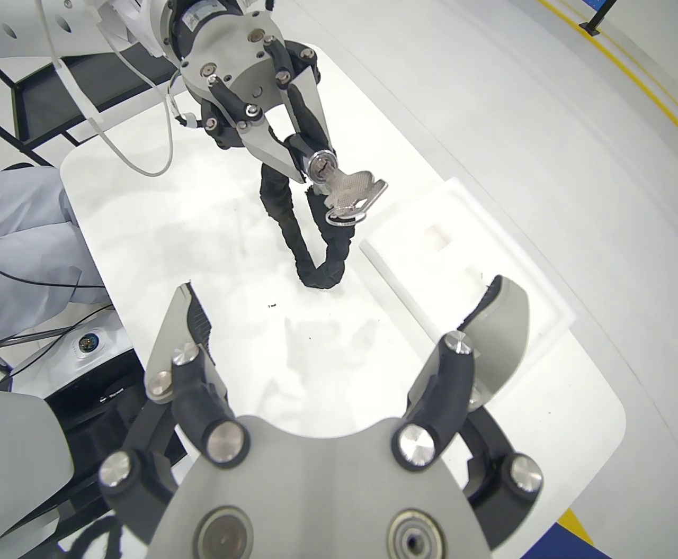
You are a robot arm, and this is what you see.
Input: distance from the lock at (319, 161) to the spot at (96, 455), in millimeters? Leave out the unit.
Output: 877
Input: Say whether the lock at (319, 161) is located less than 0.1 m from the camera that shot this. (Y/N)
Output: N
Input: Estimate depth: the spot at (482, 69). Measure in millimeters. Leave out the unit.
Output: 1419
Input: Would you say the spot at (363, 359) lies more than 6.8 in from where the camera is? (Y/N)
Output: Y
